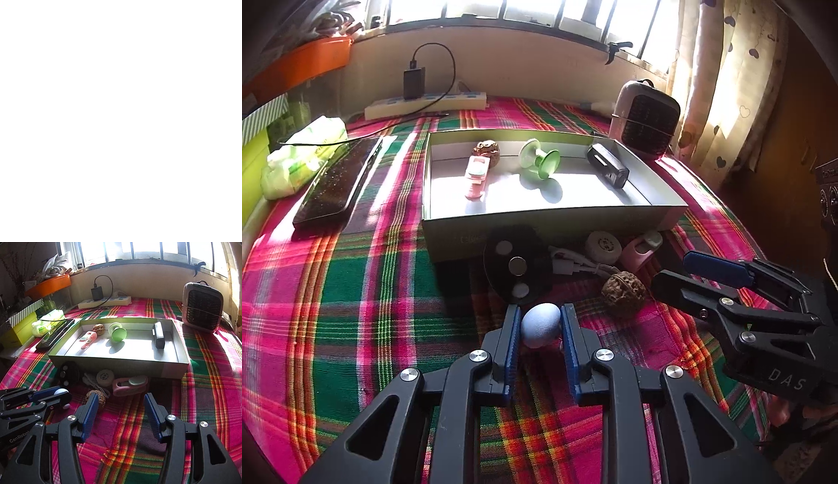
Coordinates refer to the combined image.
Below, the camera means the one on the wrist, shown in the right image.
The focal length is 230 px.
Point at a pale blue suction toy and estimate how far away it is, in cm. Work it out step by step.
Position in the image: (541, 325)
Edge pixels: (540, 304), (541, 347)
Span in pixels = sqrt((541 - 540)^2 + (347 - 304)^2) = 43 px
True span: about 2.2 cm
Depth = focal length * true span / span in pixels = 230 * 2.2 / 43 = 11.8 cm
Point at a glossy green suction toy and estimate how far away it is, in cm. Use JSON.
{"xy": [540, 159], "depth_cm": 21.2}
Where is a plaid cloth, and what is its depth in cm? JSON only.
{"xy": [354, 283], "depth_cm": 11.7}
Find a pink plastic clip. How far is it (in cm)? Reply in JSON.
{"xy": [641, 247], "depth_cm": 17.1}
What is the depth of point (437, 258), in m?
0.14
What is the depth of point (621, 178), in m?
0.24
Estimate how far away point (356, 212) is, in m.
0.16
